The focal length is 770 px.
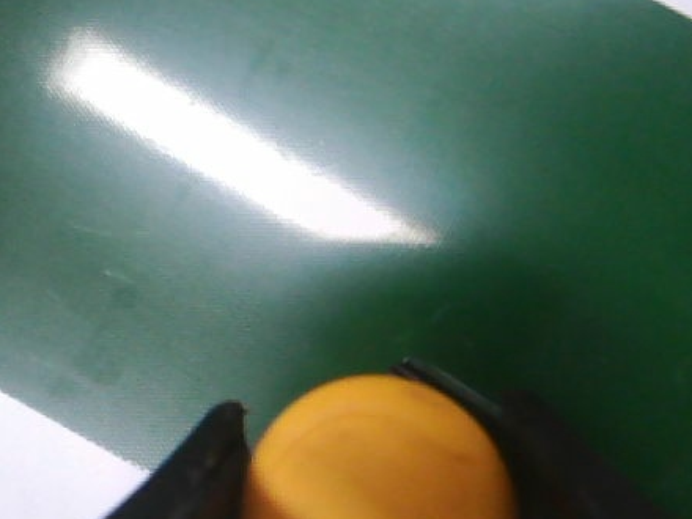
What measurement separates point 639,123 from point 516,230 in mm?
36

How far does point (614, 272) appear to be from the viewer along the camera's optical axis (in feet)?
0.561

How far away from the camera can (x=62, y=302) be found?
0.181 metres

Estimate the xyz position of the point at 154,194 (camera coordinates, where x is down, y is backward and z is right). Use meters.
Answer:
(-0.015, -0.179, -0.044)

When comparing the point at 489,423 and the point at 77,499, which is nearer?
the point at 489,423

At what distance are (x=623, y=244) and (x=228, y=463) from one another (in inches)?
4.17

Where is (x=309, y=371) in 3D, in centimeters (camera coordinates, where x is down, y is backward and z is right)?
(2.5, -17.6, -0.8)

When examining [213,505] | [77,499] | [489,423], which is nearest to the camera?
[213,505]

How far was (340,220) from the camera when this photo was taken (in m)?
0.176

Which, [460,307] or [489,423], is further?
[460,307]

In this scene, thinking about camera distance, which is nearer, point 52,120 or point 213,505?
point 213,505

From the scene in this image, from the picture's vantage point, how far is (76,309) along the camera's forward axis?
0.181 metres

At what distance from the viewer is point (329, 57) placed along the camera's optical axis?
0.176m

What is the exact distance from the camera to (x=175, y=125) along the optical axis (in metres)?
0.179

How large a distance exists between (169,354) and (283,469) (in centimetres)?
8.5

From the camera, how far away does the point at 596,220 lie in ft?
0.562

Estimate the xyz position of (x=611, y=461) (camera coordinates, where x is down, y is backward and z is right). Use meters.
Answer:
(0.045, -0.171, 0.058)

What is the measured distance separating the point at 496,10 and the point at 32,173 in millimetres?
113

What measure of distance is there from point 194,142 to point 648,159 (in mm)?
103

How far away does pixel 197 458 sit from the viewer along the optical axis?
95 millimetres

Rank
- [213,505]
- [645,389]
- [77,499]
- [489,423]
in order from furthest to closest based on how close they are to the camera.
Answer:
[77,499], [645,389], [489,423], [213,505]

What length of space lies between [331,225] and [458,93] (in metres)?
0.042

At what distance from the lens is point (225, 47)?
0.178 metres
